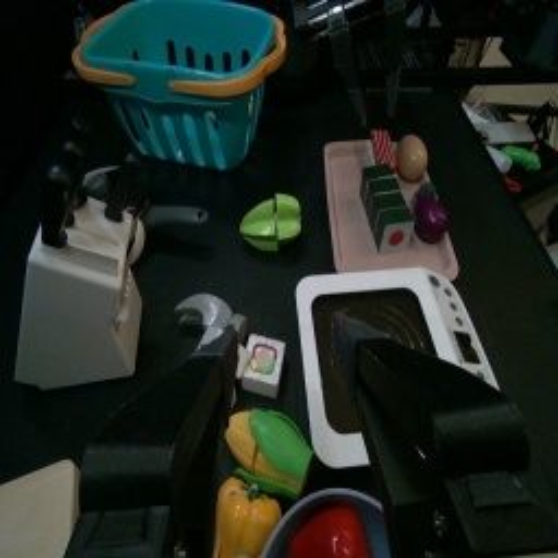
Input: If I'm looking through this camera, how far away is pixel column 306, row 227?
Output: 38.1 centimetres
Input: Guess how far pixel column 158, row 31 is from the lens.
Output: 43.4 centimetres
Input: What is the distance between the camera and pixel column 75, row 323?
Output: 25.0 centimetres
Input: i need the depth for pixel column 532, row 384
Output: 29.2 centimetres
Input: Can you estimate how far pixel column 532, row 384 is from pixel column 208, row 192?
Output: 35.7 centimetres
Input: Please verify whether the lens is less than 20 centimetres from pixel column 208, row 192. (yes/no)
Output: no
